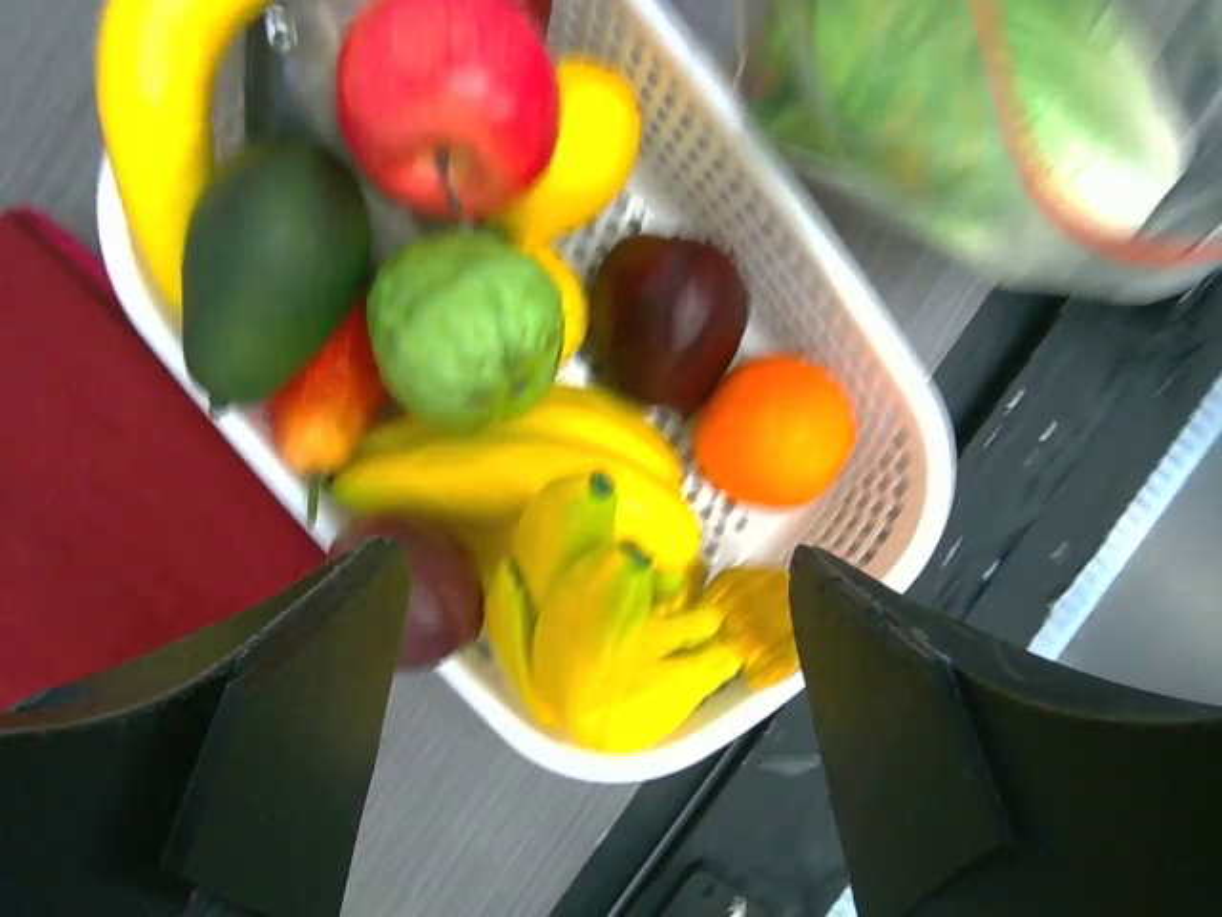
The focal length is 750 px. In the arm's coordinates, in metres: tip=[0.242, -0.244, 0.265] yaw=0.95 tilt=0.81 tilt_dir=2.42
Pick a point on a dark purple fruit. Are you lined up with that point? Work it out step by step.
Dark purple fruit: at (669, 297)
Spot straight below the gripper: (572, 507)
Gap right in the image ~ 0.049 m
Gap up in the image ~ 0.077 m
Image right, in the arm's axes = (cos(yaw), sin(yaw)) = (cos(0.95), sin(0.95)) = (0.582, 0.813)
Image up, in the arm's axes = (-sin(yaw), cos(yaw)) = (-0.813, 0.582)
Move = gap right * image right + gap up * image up = 0.049 * (0.582, 0.813) + 0.077 * (-0.813, 0.582) = (-0.034, 0.085) m
New position = tip + move = (0.242, -0.244) + (-0.034, 0.085) = (0.208, -0.159) m
Length of the move = sqrt((-0.034)**2 + 0.085**2) = 0.092 m
Lined up (within 0.02 m)? 0.092 >= 0.02, so no
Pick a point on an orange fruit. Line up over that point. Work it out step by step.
Orange fruit: at (774, 428)
Spot straight below the gripper: (572, 507)
Gap right in the image ~ 0.096 m
Gap up in the image ~ 0.020 m
Image right, in the arm's axes = (cos(yaw), sin(yaw)) = (cos(0.95), sin(0.95)) = (0.582, 0.813)
Image up, in the arm's axes = (-sin(yaw), cos(yaw)) = (-0.813, 0.582)
Move = gap right * image right + gap up * image up = 0.096 * (0.582, 0.813) + 0.020 * (-0.813, 0.582) = (0.040, 0.090) m
New position = tip + move = (0.242, -0.244) + (0.040, 0.090) = (0.282, -0.154) m
Length of the move = sqrt(0.040**2 + 0.090**2) = 0.098 m
Already lined up (within 0.02 m)? 0.098 >= 0.02, so no
